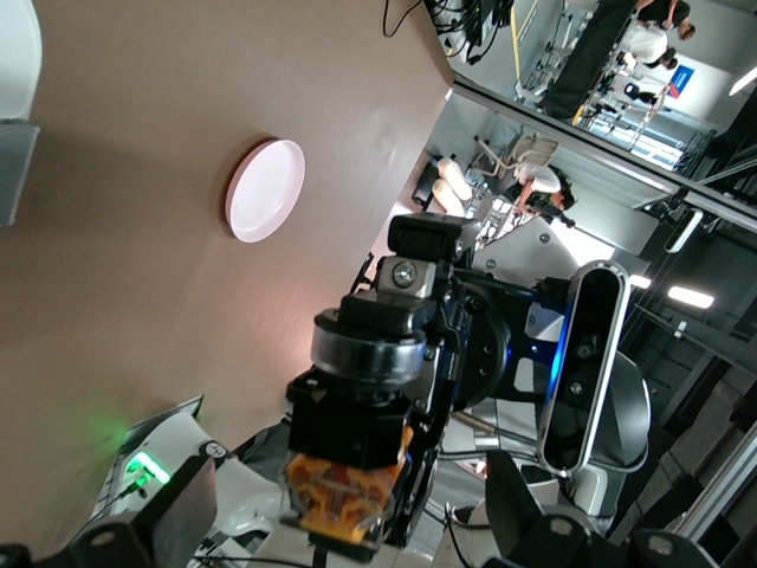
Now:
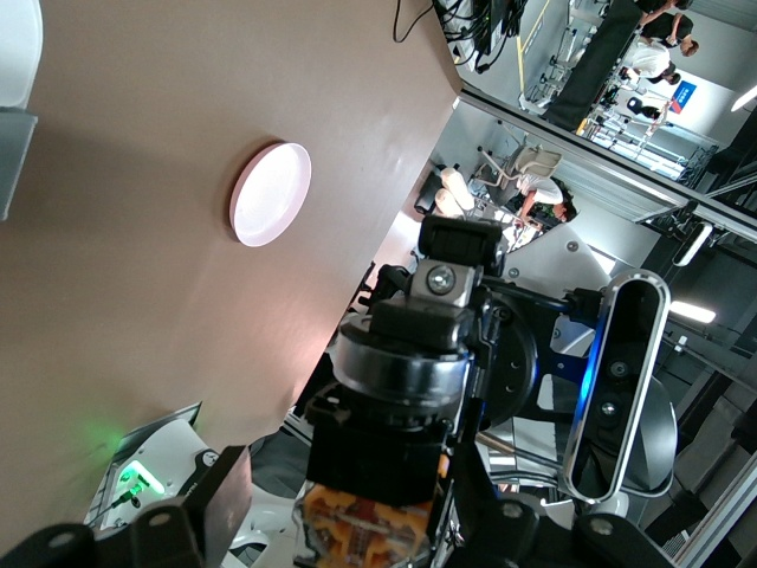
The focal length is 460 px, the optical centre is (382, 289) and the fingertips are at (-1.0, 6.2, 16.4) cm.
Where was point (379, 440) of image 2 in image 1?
[348, 413]
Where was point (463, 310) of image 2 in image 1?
[423, 301]
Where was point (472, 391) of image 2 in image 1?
[447, 374]
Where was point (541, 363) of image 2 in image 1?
[513, 348]
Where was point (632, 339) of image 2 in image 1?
[598, 323]
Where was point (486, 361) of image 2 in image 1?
[457, 346]
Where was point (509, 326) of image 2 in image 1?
[481, 314]
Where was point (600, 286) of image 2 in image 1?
[570, 275]
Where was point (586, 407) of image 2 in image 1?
[555, 387]
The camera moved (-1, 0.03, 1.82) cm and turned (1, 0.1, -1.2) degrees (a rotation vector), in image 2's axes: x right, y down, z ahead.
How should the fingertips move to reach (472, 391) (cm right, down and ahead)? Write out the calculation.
Same point in image 1: (447, 374)
Lens distortion: small
Corrected for the turn = (447, 374) rotated by (-1, -0.1, 1.2) degrees = (445, 384)
Disparity in x = 445 - 472 = -27 px
Pixels from centre = 445 - 382 = 63 px
Depth = (focal length · move right - pixels from centre · move ahead) / disparity = (460 · (-1) - 63 · 1.82) / (-27) = (-460 - 114.66) / (-27) = -574.66 / (-27) = 21.3 cm
Right of the camera = (x - centre x) · depth / focal length = (472 - 382) · 21.3 / 460 = 4.2 cm
Down from the camera = (y - centre y) · depth / focal length = (391 - 289) · 21.3 / 460 = 4.7 cm
Offset = (right, down, depth) - fingertips = (4.2, 4.7, 21.3) - (-1.0, 6.2, 16.4) = (5.2, -1.5, 4.9) cm
Between the fingers? no
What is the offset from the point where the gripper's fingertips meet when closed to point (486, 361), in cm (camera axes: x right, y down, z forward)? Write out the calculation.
Same point in image 1: (457, 346)
Lens distortion: small
Corrected for the turn = (457, 346) rotated by (-1, -0.1, 1.2) degrees = (455, 356)
Disparity in x = 455 - 486 = -31 px
Pixels from centre = 455 - 382 = 73 px
Depth = (focal length · move right - pixels from centre · move ahead) / disparity = (460 · (-1) - 73 · 1.82) / (-31) = (-460 - 132.86) / (-31) = -592.86 / (-31) = 19.1 cm
Right of the camera = (x - centre x) · depth / focal length = (486 - 382) · 19.1 / 460 = 4.3 cm
Down from the camera = (y - centre y) · depth / focal length = (361 - 289) · 19.1 / 460 = 3.0 cm
Offset = (right, down, depth) - fingertips = (4.3, 3.0, 19.1) - (-1.0, 6.2, 16.4) = (5.3, -3.2, 2.7) cm
Between the fingers? no
